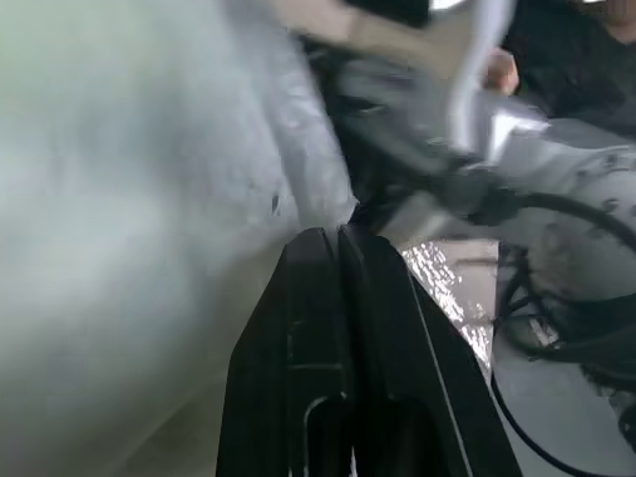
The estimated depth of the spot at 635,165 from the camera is 0.204 m.
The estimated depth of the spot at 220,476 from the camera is 0.054 m.
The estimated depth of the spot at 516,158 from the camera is 0.189 m.
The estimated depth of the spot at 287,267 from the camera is 0.076 m.
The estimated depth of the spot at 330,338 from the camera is 0.064 m.
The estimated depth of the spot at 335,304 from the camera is 0.069 m.
